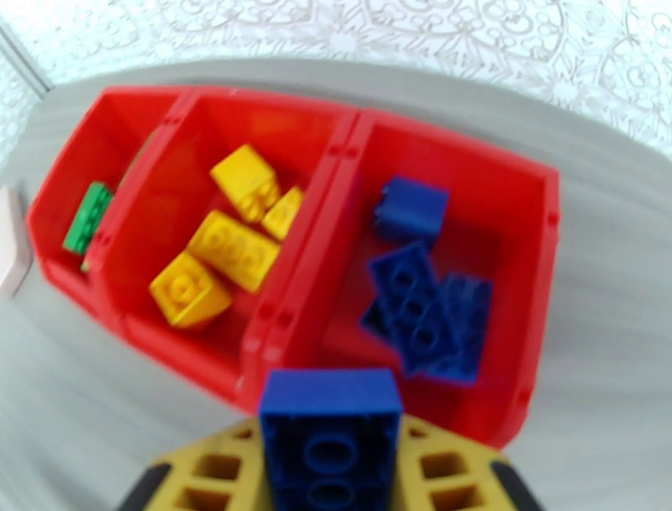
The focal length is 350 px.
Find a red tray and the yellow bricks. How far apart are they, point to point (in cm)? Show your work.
Red tray: pixel (551, 219), depth ≈ 15.2 cm
Yellow bricks: pixel (235, 243), depth ≈ 23.6 cm
Gap across the image ≈ 17.9 cm
Depth gap = 23.6 − 15.2 = 8.4 cm
Total distance = √(gap across the image² + depth gap²) = √(17.9² + 8.4²) = 19.8 cm
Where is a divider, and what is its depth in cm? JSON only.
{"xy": [298, 278], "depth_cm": 15.5}
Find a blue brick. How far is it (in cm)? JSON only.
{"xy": [328, 437], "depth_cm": 6.8}
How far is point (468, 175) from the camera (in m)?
0.190
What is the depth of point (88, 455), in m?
0.205
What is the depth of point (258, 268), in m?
0.231
